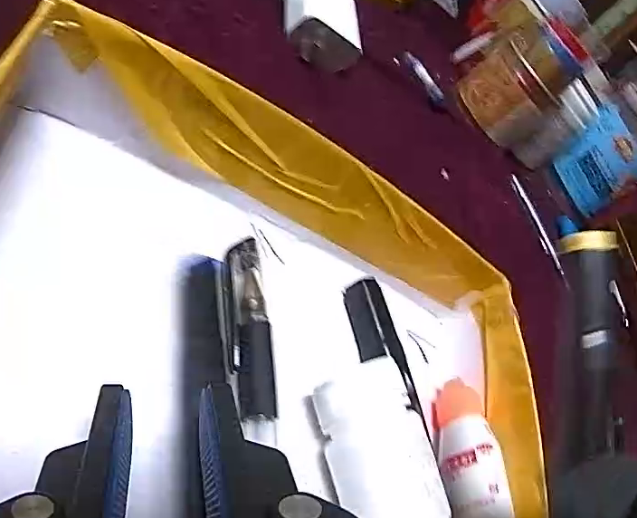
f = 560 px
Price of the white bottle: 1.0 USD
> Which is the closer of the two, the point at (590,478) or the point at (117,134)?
The point at (590,478) is closest.
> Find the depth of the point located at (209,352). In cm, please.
About 16.0 cm from the camera.
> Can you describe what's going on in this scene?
A black two-fingered gripper is held over a white-bottomed box with yellow tape along its edges. Inside the box are a pen, a white bottle, a black item and a small bottle with an orange cap. Outside it, pens, containers and other clutter lie on a dark maroon surface.
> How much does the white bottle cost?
The white bottle costs 1.0 USD.
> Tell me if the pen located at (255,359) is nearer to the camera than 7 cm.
no
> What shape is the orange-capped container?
It is a small rounded bottle with a tapered cap.
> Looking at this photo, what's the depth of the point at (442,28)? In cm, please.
It's roughly 61.2 cm from the lens.
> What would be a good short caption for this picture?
Gripper over a yellow-edged box
